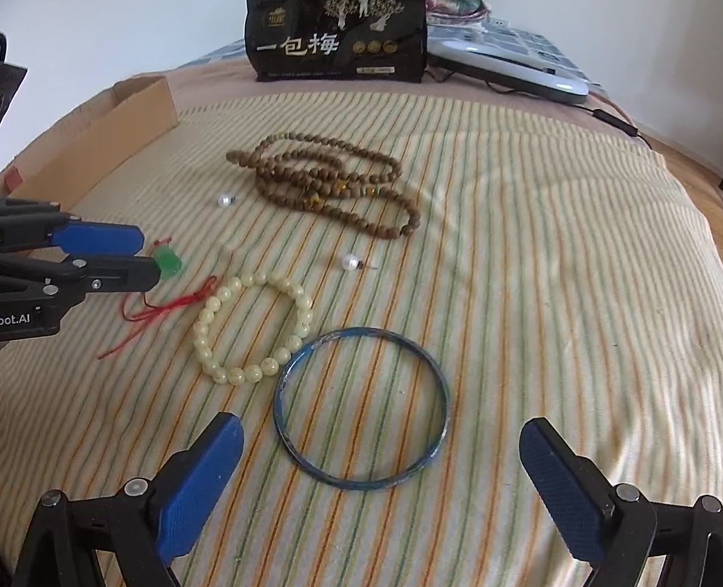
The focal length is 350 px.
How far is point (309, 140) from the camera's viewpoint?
243 millimetres

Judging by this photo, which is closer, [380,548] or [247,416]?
[380,548]

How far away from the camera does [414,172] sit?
0.745 feet

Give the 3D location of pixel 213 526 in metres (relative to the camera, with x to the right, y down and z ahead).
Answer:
(-0.058, 0.087, 0.102)

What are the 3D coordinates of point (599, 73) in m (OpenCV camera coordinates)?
(1.055, -1.035, 1.067)

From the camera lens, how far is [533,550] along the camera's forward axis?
9.0 centimetres

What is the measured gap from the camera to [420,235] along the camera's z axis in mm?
189

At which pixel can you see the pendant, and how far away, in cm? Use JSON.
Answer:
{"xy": [168, 261], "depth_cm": 18.5}

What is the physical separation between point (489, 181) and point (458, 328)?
0.407 ft

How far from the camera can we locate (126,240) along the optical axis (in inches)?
6.78

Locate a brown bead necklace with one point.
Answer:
(328, 181)

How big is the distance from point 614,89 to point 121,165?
1826 millimetres

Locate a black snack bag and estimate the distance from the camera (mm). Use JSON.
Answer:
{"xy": [335, 31], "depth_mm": 343}

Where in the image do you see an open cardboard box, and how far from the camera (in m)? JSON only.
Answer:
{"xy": [110, 132], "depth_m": 0.252}

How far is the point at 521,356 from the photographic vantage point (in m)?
0.142

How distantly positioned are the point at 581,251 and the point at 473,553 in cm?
17.6

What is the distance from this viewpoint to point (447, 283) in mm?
169

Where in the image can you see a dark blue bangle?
[363, 406]

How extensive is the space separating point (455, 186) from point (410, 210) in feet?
0.156

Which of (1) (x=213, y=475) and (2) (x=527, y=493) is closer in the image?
(1) (x=213, y=475)

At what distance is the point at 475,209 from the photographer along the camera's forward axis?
0.202 metres

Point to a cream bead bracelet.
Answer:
[254, 328]

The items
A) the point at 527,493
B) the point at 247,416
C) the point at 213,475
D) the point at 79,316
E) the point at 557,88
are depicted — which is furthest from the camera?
the point at 557,88
